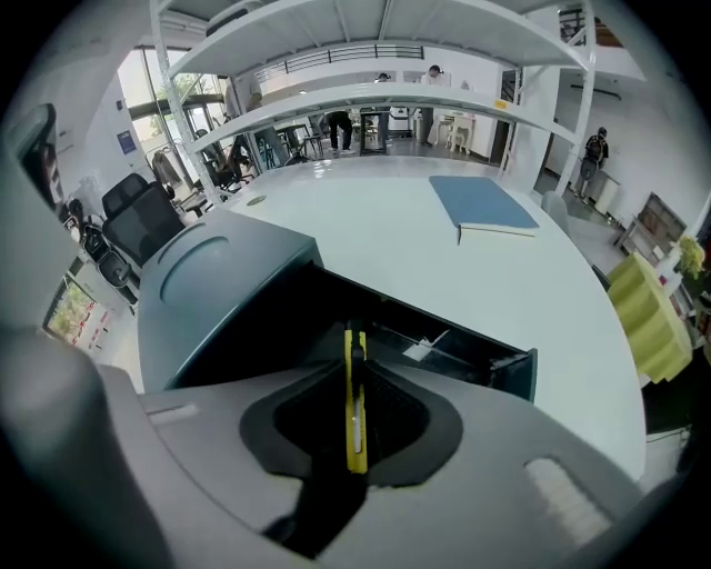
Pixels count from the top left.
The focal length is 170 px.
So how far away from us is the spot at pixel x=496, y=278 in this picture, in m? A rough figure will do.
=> 0.16 metres
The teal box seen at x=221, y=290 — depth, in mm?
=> 89 millimetres
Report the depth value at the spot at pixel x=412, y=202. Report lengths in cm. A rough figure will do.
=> 27 centimetres
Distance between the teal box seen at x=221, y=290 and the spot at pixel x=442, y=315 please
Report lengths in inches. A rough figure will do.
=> 7 inches
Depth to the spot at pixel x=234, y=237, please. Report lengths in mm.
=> 128 millimetres
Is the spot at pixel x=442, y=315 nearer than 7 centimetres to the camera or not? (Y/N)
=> N
